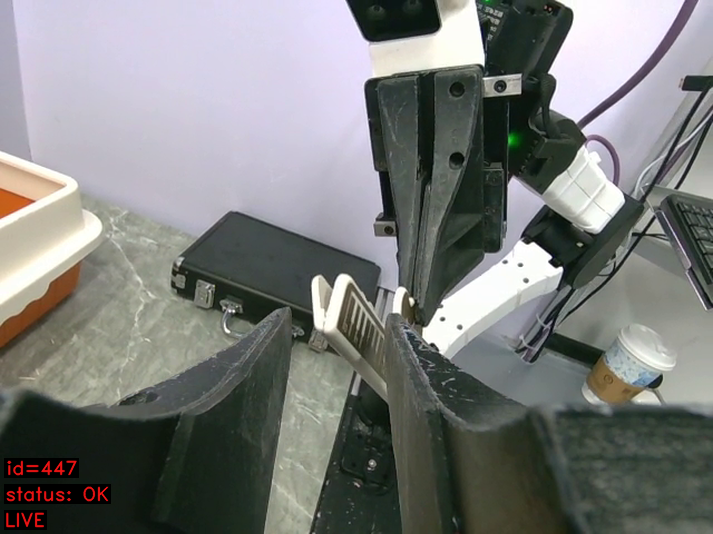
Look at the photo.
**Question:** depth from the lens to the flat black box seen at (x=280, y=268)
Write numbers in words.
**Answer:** six hundred ninety-two millimetres

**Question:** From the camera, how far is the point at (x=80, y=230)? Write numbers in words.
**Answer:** five hundred forty-four millimetres

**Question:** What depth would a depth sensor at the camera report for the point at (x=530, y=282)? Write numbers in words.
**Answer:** five hundred eight millimetres

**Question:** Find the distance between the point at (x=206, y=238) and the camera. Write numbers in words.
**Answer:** six hundred ninety-nine millimetres

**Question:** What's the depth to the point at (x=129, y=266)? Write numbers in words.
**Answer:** six hundred eighty-three millimetres

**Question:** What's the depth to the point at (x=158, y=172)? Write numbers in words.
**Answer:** seven hundred ninety-six millimetres

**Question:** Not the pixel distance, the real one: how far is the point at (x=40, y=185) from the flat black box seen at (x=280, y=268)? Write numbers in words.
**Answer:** three hundred thirty millimetres

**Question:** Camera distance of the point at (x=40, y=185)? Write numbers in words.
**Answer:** five hundred thirty-four millimetres

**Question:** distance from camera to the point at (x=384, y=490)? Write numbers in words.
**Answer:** five hundred nine millimetres

